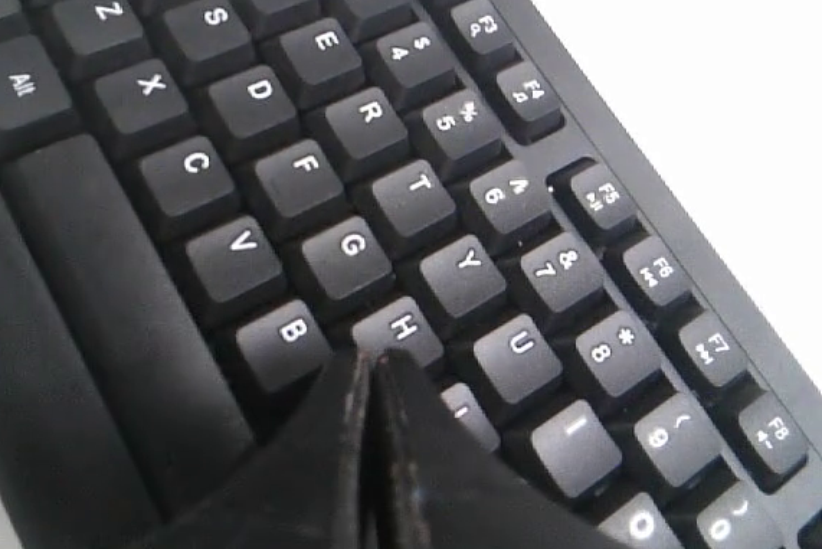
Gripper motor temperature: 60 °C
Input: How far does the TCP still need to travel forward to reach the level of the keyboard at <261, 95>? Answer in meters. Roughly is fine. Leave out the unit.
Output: 0.05
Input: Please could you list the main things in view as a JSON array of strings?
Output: ["keyboard", "gripper fingers", "white surface"]
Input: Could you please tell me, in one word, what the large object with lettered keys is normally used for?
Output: Typing
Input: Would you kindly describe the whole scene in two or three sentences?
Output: A black computer keyboard with white lettering lies at an angle across most of the view. The dark tips of a gripper reach in from the bottom edge, covering some of the keys. A plain white surface shows in the upper right.
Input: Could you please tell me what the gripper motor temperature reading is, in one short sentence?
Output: The gripper motor temperature is 60 °C.
